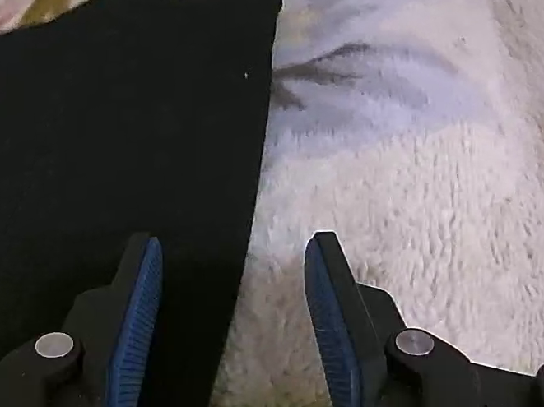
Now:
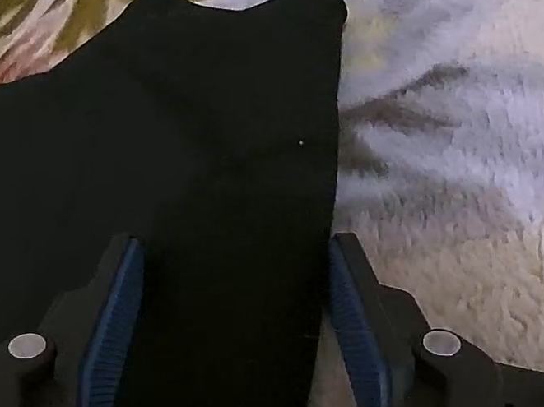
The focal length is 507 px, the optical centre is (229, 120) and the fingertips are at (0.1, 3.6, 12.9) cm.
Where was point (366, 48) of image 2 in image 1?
[295, 30]
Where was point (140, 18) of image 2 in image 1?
out of view
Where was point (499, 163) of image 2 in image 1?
[387, 98]
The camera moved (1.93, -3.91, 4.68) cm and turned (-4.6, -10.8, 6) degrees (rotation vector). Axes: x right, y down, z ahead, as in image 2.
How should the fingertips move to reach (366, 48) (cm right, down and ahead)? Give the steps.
In image 1: (295, 30)
Lens distortion: small
Corrected for the turn = (295, 30) rotated by (4.6, 10.8, -6) degrees = (385, -30)
Disparity in y = -30 - 48 = -78 px
Pixels from centre = -30 - 120 = -150 px
Depth = (focal length * move down - pixels from centre * move ahead) / disparity = (507 * (-3.91) - (-150) * 4.68) / (-78) = (-1982.37 - (-702)) / (-78) = -1280.37 / (-78) = 16.4 cm
Right of the camera ≈ 4.6 cm
Down from the camera ≈ -2.4 cm
From the fingertips = (right, down, depth) - fingertips = (4.6, -2.4, 16.4) - (0.1, 3.6, 12.9) = (4.5, -6.0, 3.5) cm
Would closing now pinch that exact spot? no
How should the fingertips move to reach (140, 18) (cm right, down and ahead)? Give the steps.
In image 1: out of view, so can't triangulate
Estimated depth ≈ 21.5 cm
Right of the camera = (x - centre x) * depth / focal length = (140 - 229) * 21.5 / 507 = -3.8 cm
Down from the camera = (y - centre y) * depth / focal length = (18 - 120) * 21.5 / 507 = -4.3 cm
From the fingertips = (right, down, depth) - fingertips = (-3.8, -4.3, 21.5) - (0.1, 3.6, 12.9) = (-3.9, -7.9, 8.6) cm
Would closing now pinch that exact spot? no
